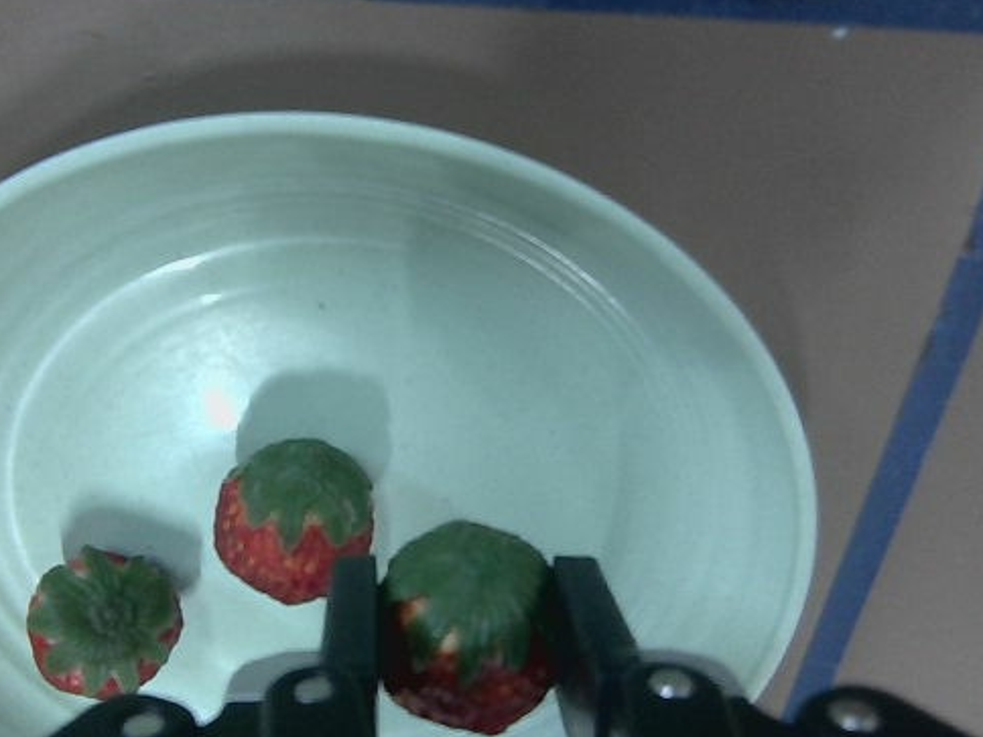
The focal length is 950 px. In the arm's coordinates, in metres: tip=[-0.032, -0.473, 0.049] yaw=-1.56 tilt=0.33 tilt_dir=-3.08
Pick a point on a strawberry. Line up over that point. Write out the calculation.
Strawberry: at (295, 512)
Going straight down, the gripper lands at: (468, 609)
Error right in the image: about -0.030 m
Error up in the image: about 0.004 m
Image right, in the arm's axes = (cos(yaw), sin(yaw)) = (cos(-1.56), sin(-1.56)) = (0.011, -1.000)
Image up, in the arm's axes = (-sin(yaw), cos(yaw)) = (1.000, 0.011)
Move = error right * image right + error up * image up = -0.030 * (0.011, -1.000) + 0.004 * (1.000, 0.011) = (0.004, 0.030) m
New position = tip + move = (-0.032, -0.473) + (0.004, 0.030) = (-0.028, -0.443) m
Length of the move = sqrt(0.004^2 + 0.030^2) = 0.030 m
Lined up already (within 0.02 m)? 0.030 >= 0.02, so no
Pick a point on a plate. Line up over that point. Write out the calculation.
Plate: at (183, 295)
Going straight down, the gripper lands at: (468, 609)
Error right in the image: about -0.050 m
Error up in the image: about 0.040 m
Image right, in the arm's axes = (cos(yaw), sin(yaw)) = (cos(-1.56), sin(-1.56)) = (0.011, -1.000)
Image up, in the arm's axes = (-sin(yaw), cos(yaw)) = (1.000, 0.011)
Move = error right * image right + error up * image up = -0.050 * (0.011, -1.000) + 0.040 * (1.000, 0.011) = (0.039, 0.050) m
New position = tip + move = (-0.032, -0.473) + (0.039, 0.050) = (0.007, -0.423) m
Length of the move = sqrt(0.039^2 + 0.050^2) = 0.063 m
Lined up already (within 0.02 m)? 0.063 >= 0.02, so no
